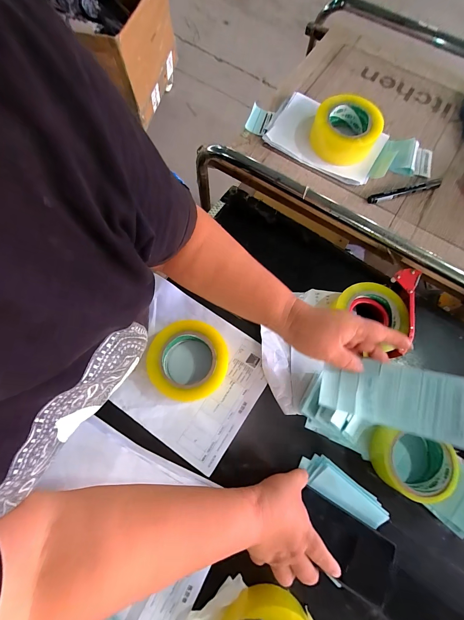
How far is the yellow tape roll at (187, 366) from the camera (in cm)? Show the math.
Edge pixels: (145, 361), (229, 361)
Real size parallel to the image plane ≈ 13.2 cm
Size in the image = 229 - 145 = 84 px
Focal length ≈ 270 px
Depth = focal length · real size / size in the image = 270 · 13.2 / 84 = 42.4 cm
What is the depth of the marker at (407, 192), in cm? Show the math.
Edge pixels: (366, 201), (441, 182)
Real size parallel to the image plane ≈ 14.6 cm
Size in the image = √((441 - 366)² + (201 - 182)²) = 77 px
Depth = focal length · real size / size in the image = 270 · 14.6 / 77 = 51.2 cm
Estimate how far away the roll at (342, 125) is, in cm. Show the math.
Edge pixels: (310, 130), (383, 129)
Real size parallel to the image plane ≈ 14.4 cm
Size in the image = √((383 - 310)² + (130 - 129)²) = 73 px
Depth = focal length · real size / size in the image = 270 · 14.4 / 73 = 53.3 cm
